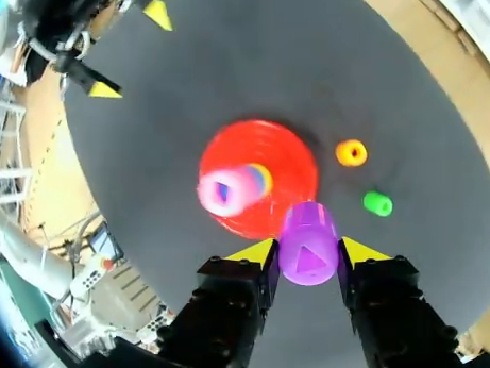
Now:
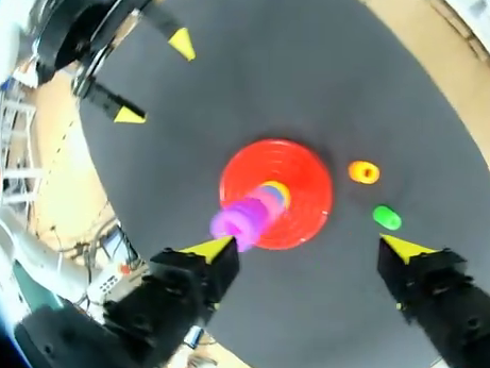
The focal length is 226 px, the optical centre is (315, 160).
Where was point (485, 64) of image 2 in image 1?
[474, 58]
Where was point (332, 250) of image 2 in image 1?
hidden
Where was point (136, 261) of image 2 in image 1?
[122, 258]
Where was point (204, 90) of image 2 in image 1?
[186, 73]
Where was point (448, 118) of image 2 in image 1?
[437, 100]
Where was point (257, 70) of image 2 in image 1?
[240, 51]
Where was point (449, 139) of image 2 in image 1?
[439, 121]
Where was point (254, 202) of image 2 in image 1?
moved
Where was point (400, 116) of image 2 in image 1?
[388, 96]
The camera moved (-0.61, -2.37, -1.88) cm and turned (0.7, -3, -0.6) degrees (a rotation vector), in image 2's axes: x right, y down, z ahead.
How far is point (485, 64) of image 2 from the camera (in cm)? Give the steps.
Match in image 1: (474, 58)
Lens distortion: too large to triangulate
Depth by eye ≈ 108.7 cm
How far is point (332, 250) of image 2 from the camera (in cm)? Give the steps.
Match in image 1: hidden, so can't triangulate
Depth by eye ≈ 34.8 cm
